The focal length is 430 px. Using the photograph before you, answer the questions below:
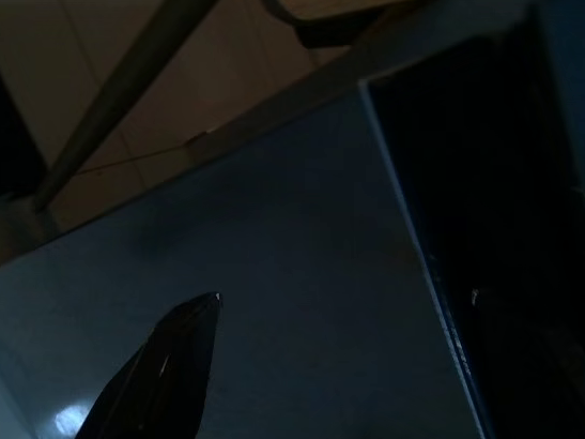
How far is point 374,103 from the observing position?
111mm

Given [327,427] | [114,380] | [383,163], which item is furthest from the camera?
[327,427]

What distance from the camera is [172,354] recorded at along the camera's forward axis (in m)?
0.081

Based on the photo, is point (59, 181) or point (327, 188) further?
point (59, 181)

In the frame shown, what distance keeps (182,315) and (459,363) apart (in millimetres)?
71

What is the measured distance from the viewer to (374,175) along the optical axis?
11.4cm

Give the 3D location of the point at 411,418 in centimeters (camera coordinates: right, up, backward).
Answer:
(3.6, -6.0, -12.9)

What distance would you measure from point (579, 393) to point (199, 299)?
79 mm

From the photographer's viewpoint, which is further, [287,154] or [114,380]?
[287,154]

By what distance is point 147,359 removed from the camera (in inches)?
3.17

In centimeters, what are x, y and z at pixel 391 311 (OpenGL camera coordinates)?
(2.8, -2.6, -12.1)

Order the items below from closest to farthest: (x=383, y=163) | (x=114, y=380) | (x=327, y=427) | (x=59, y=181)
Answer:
(x=114, y=380), (x=383, y=163), (x=327, y=427), (x=59, y=181)

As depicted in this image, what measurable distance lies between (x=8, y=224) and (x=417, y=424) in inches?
34.65

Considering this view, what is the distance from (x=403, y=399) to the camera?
0.128m

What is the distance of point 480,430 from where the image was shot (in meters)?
0.110

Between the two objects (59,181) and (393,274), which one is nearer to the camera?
(393,274)

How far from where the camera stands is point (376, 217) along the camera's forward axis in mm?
117

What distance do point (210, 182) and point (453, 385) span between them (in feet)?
0.322

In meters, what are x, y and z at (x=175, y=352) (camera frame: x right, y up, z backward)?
(-0.022, -0.025, -0.081)

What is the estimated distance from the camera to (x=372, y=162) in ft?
0.370

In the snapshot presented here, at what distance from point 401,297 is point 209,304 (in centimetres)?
5.2

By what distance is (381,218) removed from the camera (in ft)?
0.381
